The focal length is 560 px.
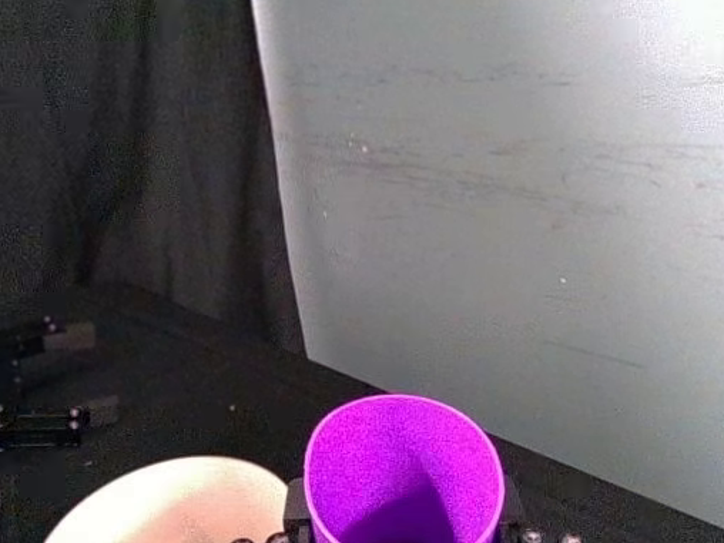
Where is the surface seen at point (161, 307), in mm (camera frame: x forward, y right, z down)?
(762, -273, 49)

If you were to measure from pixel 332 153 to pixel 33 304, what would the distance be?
0.497 meters

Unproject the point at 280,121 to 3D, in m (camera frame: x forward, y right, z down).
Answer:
(0.962, -0.139, -0.253)

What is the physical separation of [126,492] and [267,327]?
624mm

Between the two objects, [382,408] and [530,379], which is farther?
[530,379]

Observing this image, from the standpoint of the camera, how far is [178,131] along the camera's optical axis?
2.894 feet

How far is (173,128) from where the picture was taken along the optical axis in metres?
0.876

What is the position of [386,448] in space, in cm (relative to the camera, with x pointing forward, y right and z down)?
(16.5, 0.7, 5.3)

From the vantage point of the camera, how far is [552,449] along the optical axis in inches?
31.69

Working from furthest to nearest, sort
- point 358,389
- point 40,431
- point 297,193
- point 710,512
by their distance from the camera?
point 297,193, point 710,512, point 358,389, point 40,431

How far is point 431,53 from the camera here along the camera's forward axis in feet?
2.467

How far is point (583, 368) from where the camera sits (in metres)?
0.736

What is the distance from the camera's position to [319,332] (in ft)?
3.453

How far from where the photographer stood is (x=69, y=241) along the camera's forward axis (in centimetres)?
84.0

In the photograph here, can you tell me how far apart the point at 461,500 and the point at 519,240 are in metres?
0.620

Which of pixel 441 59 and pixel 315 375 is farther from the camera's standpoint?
pixel 441 59

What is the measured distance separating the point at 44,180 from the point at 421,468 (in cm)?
80.5

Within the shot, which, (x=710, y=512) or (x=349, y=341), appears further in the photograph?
(x=349, y=341)

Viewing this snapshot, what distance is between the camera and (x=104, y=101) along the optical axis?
31.98 inches

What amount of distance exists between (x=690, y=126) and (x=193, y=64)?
0.676 metres

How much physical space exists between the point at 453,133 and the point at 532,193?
135 millimetres

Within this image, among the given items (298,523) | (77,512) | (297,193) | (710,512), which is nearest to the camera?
(298,523)

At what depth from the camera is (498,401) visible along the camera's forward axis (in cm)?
83.9
